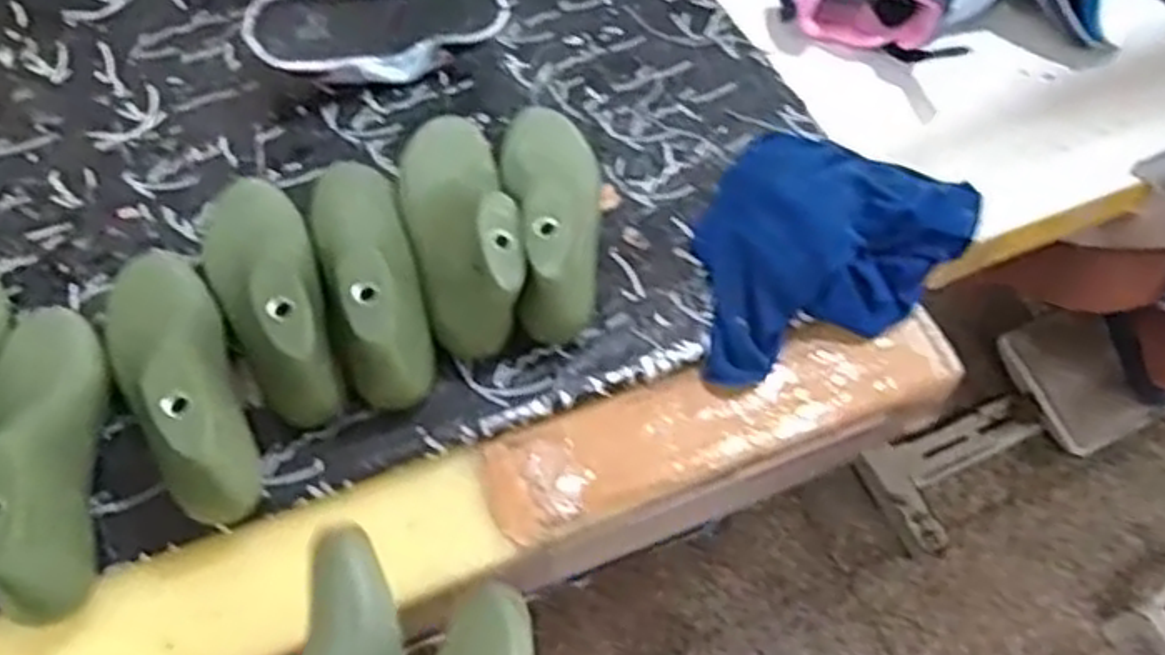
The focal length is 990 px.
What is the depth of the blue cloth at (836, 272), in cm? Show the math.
Opposite edges: (692, 237), (974, 237)
Actual span ≈ 20.5 cm
Span in pixels = 974 - 692 = 282 px
Depth = focal length * actual span / span in pixels = 990 * 20.5 / 282 = 72.0 cm
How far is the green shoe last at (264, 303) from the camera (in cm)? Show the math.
Opposite edges: (240, 179), (311, 429)
Actual span ≈ 17.3 cm
Span in pixels = sqrt((311 - 240)^2 + (429 - 179)^2) = 260 px
Depth = focal length * actual span / span in pixels = 990 * 17.3 / 260 = 65.9 cm
